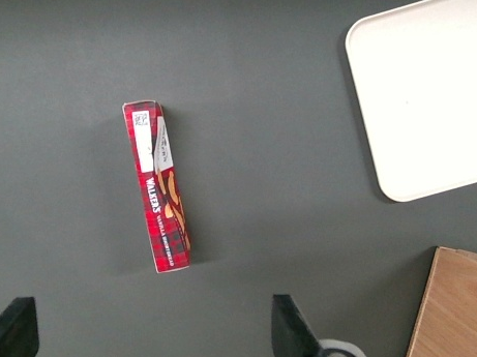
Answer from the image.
The approach depth from the fingertips to the box near (144, 117) is about 0.34 metres.
The TCP, moving up or down in the tool frame to center on the box near (144, 117), needs to go 0.06 metres up.
For the fingers to line up with the box near (144, 117), the hand should shift 0.03 metres to the left.
